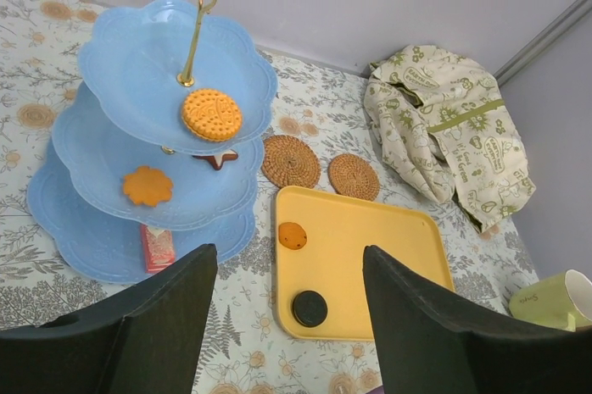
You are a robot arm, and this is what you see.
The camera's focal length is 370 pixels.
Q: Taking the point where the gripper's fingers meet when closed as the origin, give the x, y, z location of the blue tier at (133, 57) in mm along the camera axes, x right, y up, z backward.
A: (-130, 141, -145)
